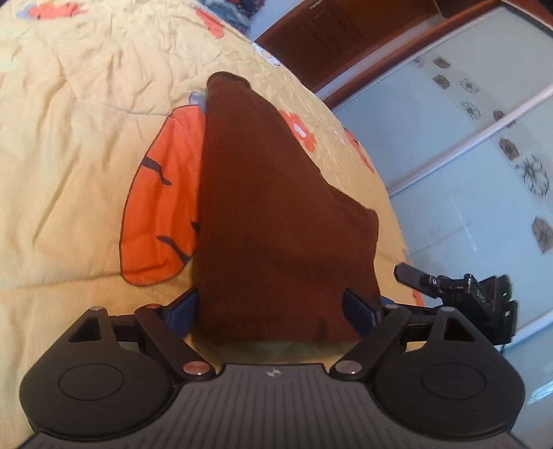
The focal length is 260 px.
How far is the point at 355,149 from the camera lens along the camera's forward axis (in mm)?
745

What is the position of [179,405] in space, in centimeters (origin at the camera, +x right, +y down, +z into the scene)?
(-2.1, 3.9, 4.5)

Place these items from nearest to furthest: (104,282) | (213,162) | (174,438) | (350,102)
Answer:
1. (174,438)
2. (104,282)
3. (213,162)
4. (350,102)

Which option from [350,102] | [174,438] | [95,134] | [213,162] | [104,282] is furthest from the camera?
[350,102]

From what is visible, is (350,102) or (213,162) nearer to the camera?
(213,162)

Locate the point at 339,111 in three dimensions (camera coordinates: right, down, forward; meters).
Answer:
(0.418, -0.749, 1.472)

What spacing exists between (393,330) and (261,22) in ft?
8.44

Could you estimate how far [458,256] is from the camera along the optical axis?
2.510 feet

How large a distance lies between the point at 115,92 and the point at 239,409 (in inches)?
8.97

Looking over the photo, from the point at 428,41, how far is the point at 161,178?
5.750 feet

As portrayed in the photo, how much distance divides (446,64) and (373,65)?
0.47m

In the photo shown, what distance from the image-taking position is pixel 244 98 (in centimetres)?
24.4

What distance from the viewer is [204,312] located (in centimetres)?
13.1

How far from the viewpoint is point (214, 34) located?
38.8 cm

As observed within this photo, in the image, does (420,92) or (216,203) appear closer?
(216,203)

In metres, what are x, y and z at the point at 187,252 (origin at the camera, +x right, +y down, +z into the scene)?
(-0.055, 0.014, 0.159)

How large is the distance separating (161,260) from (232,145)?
4.24 inches

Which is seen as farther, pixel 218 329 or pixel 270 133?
pixel 270 133

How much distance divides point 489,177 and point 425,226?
1.156 feet

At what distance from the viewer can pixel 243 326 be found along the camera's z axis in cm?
13.1

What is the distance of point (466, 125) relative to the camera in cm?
84.3

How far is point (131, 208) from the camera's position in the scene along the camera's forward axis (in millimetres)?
141

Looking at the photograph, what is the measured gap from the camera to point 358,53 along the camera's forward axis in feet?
6.88
